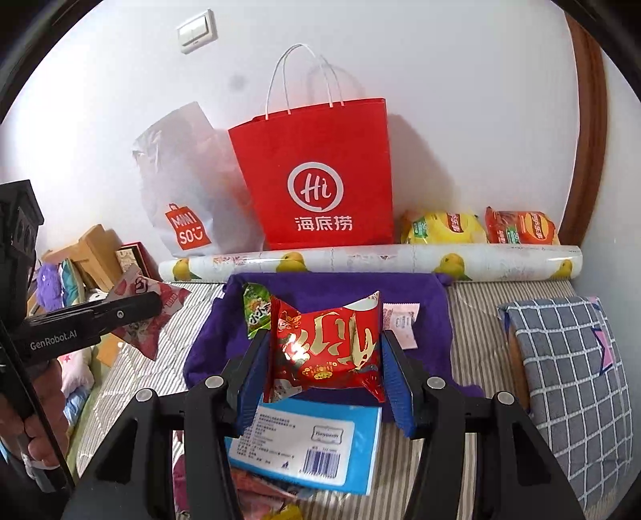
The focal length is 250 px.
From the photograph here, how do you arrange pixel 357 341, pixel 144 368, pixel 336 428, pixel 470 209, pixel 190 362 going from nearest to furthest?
pixel 357 341 < pixel 336 428 < pixel 190 362 < pixel 144 368 < pixel 470 209

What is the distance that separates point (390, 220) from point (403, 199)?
0.123 metres

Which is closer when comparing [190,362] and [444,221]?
[190,362]

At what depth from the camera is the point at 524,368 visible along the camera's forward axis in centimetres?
20.6

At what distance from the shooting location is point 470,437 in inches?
7.73

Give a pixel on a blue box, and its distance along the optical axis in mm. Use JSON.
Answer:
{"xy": [309, 444], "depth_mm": 181}

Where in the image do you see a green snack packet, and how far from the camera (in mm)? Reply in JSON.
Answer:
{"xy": [257, 308], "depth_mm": 347}

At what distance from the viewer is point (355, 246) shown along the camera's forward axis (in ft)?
1.228

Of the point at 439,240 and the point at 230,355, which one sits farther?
the point at 439,240

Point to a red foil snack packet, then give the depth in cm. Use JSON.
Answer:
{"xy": [325, 348], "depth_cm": 10.4}

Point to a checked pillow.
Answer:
(569, 360)

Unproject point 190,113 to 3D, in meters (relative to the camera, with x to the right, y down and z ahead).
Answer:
(-0.218, -0.257, 0.293)

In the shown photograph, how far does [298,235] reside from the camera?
1.384ft

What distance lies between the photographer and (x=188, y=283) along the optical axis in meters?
0.478

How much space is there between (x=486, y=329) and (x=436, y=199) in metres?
0.272

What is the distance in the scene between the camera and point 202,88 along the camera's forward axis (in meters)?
0.347

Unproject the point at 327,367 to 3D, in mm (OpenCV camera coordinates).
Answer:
(1, 40, 99)

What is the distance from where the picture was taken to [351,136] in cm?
28.7

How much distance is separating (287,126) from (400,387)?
328 mm

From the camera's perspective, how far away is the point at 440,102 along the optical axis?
0.320 meters

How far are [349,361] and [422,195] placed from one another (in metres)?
0.436
